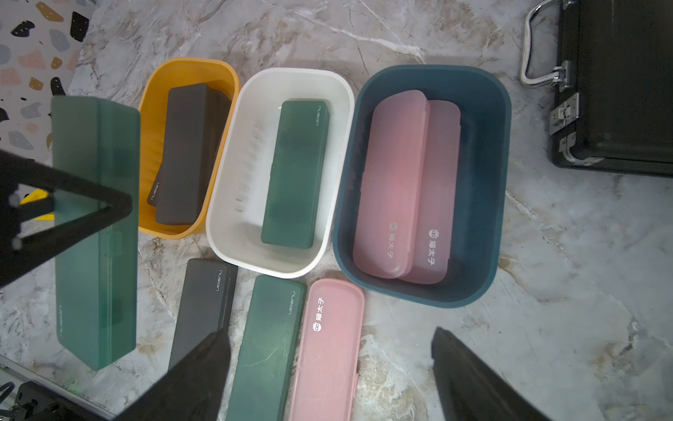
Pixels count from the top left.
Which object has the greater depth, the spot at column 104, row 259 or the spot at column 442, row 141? The spot at column 442, row 141
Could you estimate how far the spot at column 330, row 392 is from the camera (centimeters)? 28.6 centimeters
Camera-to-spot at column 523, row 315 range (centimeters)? 27.2 centimeters
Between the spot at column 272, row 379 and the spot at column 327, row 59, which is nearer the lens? The spot at column 272, row 379
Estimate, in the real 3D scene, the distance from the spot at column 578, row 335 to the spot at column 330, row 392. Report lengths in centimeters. 28.4 centimeters
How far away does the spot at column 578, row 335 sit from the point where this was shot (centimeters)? 25.8 centimeters
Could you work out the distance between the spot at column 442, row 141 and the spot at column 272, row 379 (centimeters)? 34.8 centimeters
